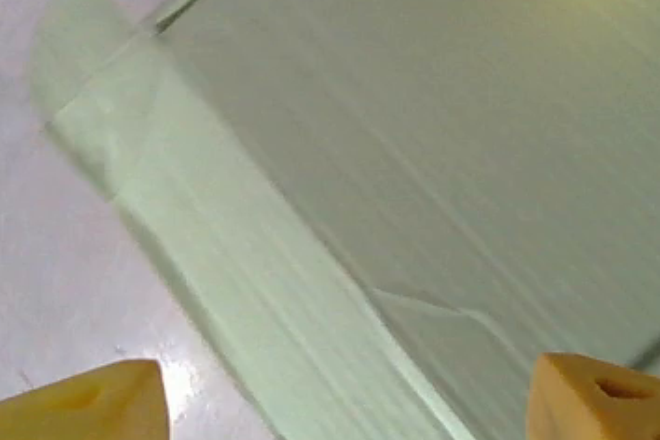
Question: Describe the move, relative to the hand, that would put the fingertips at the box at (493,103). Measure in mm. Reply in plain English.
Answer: 36 millimeters right, 0 millimeters up and 90 millimeters forward to reach the box at (493,103).

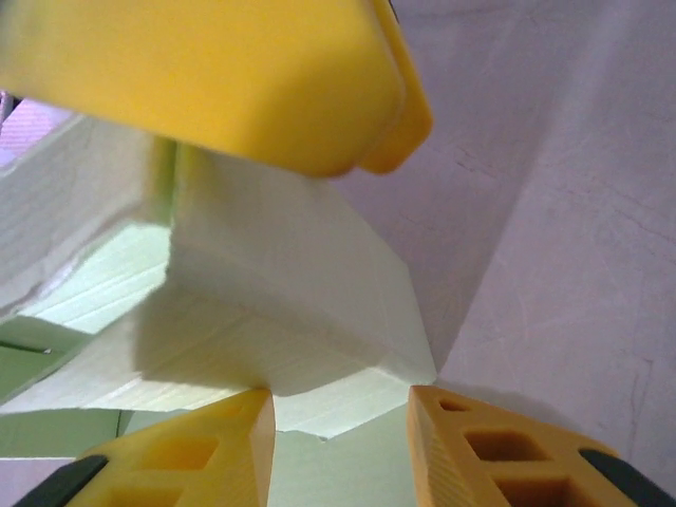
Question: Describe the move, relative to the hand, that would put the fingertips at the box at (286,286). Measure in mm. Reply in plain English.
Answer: 9 millimeters left, 38 millimeters up and 9 millimeters back to reach the box at (286,286).

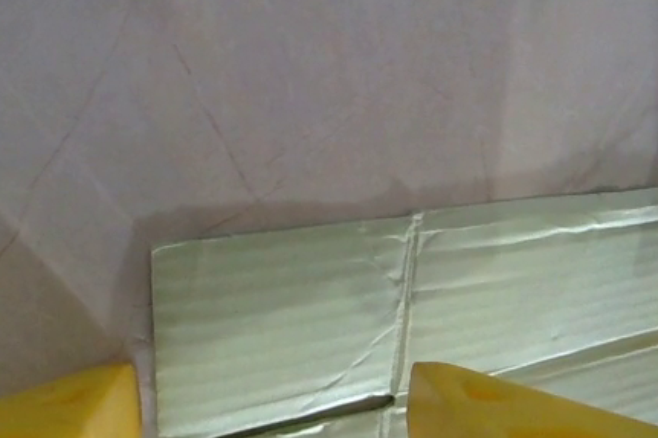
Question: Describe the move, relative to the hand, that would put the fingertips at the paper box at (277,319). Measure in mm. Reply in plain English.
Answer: 1 millimeter right, 6 millimeters up and 11 millimeters forward to reach the paper box at (277,319).

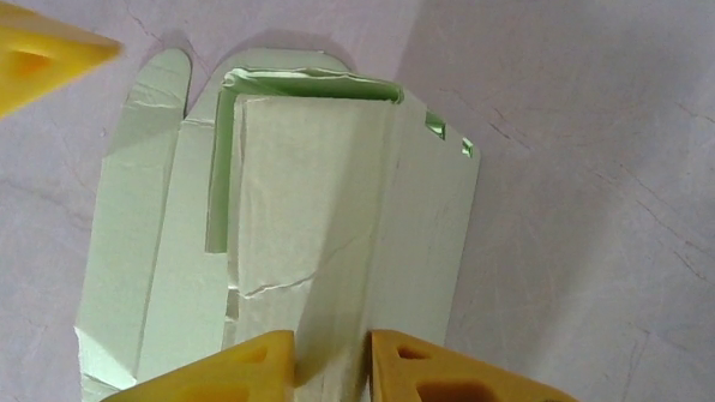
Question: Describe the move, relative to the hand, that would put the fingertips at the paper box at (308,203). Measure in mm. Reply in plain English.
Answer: 5 millimeters left, 27 millimeters up and 13 millimeters forward to reach the paper box at (308,203).

